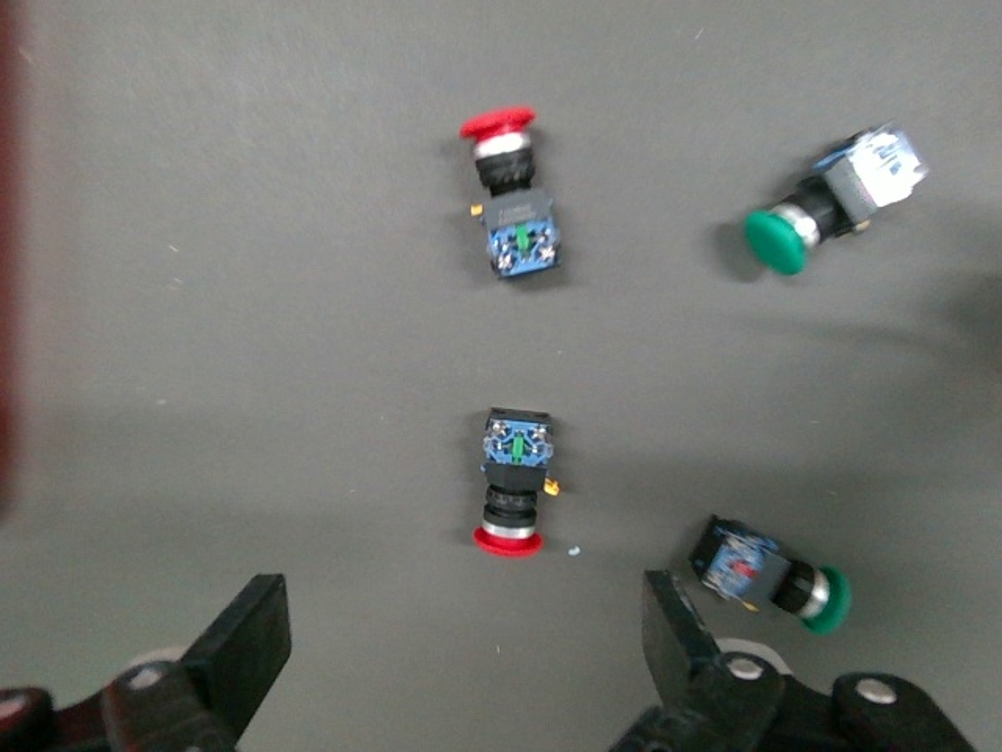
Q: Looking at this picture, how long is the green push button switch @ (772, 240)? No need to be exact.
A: approximately 37mm
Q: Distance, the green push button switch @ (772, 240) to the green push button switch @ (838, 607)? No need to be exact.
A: approximately 206mm
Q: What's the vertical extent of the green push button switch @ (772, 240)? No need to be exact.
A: approximately 31mm
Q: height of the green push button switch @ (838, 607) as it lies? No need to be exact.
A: approximately 26mm
